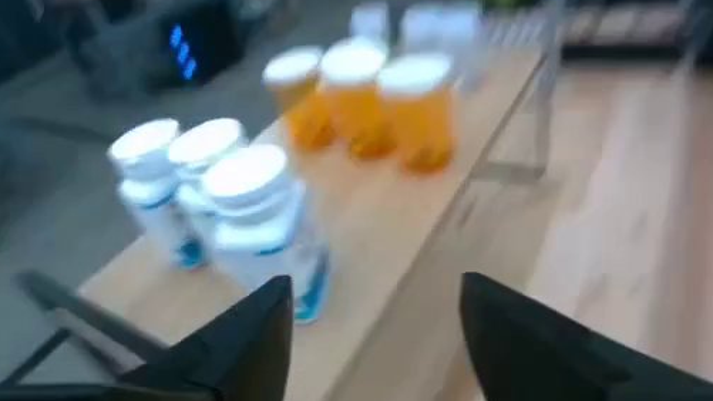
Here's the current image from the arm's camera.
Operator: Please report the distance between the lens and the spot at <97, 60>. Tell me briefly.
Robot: The z-distance from the camera to the spot at <97, 60> is 352 cm.
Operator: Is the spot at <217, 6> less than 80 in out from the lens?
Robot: nope
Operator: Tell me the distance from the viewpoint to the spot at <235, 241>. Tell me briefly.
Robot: The estimated depth of the spot at <235, 241> from the camera is 20 cm.
